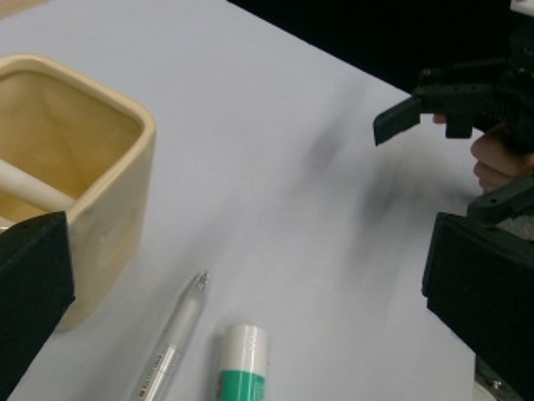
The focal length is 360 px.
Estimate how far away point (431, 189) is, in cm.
35.6
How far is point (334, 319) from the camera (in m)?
0.251
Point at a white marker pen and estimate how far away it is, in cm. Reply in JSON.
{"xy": [242, 358], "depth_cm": 19.6}
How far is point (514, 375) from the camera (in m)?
0.066
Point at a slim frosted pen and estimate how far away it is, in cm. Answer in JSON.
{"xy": [164, 360], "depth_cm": 20.3}
